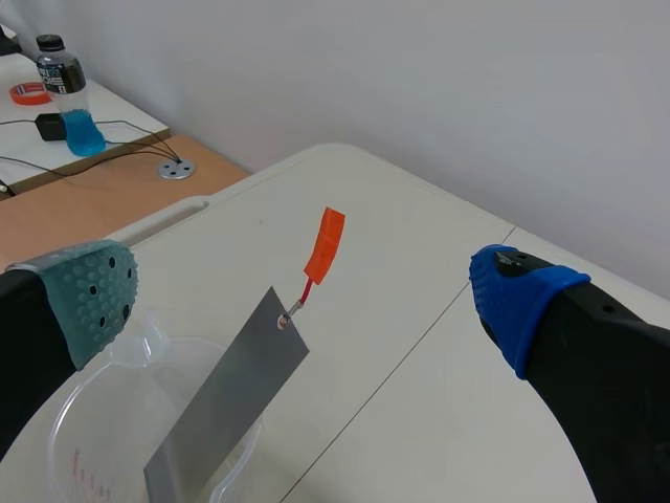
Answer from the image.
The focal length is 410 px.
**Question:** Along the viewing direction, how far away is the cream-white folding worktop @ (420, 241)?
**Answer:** 438 millimeters

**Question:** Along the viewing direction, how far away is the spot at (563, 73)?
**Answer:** 433 millimeters

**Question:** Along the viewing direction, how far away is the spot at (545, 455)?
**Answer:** 287 millimeters

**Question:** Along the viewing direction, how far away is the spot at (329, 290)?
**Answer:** 378 millimeters

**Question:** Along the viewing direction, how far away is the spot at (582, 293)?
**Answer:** 81 millimeters

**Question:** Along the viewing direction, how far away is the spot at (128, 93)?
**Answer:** 1037 millimeters

